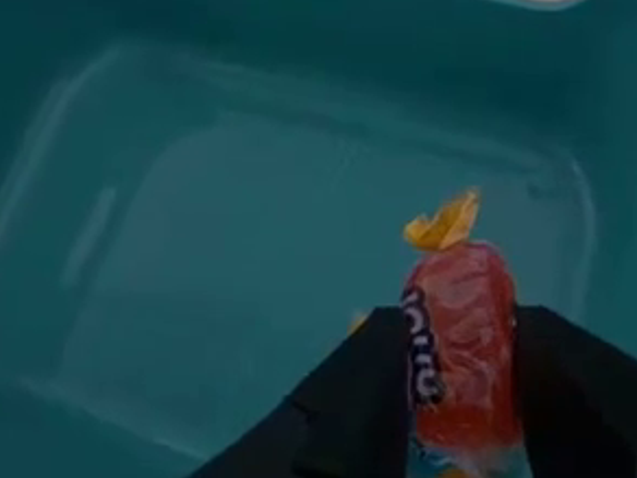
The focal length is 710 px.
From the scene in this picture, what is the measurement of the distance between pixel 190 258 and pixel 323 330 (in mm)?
45

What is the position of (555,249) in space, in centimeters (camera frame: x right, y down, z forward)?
(6.5, 0.3, 18.9)

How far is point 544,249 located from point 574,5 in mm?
67

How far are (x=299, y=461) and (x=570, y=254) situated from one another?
0.475 feet

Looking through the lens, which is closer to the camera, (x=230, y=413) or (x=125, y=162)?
(x=230, y=413)

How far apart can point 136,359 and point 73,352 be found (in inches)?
0.74

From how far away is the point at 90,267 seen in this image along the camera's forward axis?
21.4cm

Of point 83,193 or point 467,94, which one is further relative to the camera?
point 83,193

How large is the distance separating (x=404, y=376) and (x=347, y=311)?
100 millimetres

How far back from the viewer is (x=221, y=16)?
0.682 ft

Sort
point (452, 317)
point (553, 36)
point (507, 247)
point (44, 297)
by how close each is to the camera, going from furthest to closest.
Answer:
point (44, 297) → point (507, 247) → point (553, 36) → point (452, 317)

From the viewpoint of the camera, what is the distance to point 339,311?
19.6cm

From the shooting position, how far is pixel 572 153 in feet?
0.63

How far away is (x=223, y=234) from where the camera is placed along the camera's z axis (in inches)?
8.25

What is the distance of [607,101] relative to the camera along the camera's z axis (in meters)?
0.17

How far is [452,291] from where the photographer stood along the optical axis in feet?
0.35

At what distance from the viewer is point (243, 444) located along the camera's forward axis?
0.220ft

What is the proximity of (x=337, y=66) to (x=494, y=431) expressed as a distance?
136mm

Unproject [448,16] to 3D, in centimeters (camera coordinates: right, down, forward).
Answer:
(3.3, -5.6, 17.3)

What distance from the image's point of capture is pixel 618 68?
0.16 meters

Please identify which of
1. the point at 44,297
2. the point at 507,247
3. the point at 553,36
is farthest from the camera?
the point at 44,297

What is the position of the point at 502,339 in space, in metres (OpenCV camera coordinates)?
(0.027, 0.015, 0.102)

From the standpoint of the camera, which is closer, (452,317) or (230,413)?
(452,317)
